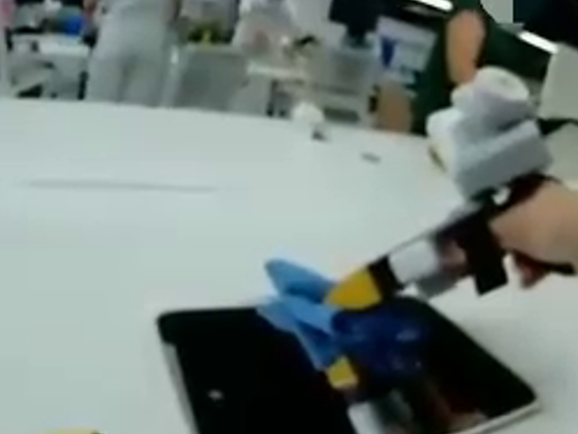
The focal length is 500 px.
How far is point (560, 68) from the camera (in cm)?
116.7
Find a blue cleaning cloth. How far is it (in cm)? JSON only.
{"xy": [384, 337], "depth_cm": 34.4}
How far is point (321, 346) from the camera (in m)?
0.328
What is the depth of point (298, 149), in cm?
96.1
